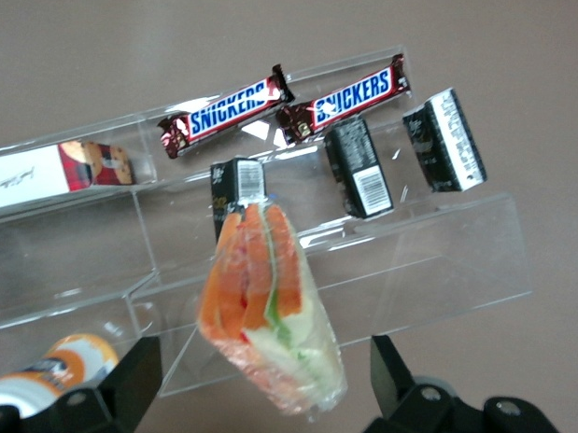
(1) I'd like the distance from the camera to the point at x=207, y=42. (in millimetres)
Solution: 397 millimeters
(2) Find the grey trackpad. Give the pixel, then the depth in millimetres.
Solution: not in frame
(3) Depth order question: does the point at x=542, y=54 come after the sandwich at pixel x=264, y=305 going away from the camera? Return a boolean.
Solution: true
